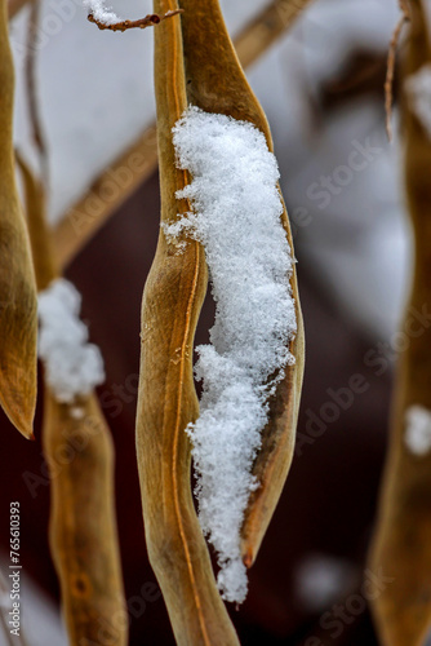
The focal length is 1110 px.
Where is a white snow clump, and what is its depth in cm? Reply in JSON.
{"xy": [66, 344], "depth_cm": 22.4}
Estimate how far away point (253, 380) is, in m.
0.141
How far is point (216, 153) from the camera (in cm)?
14.5
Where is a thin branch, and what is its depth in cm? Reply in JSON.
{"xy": [134, 23], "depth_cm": 14.3}
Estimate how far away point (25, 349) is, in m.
0.153
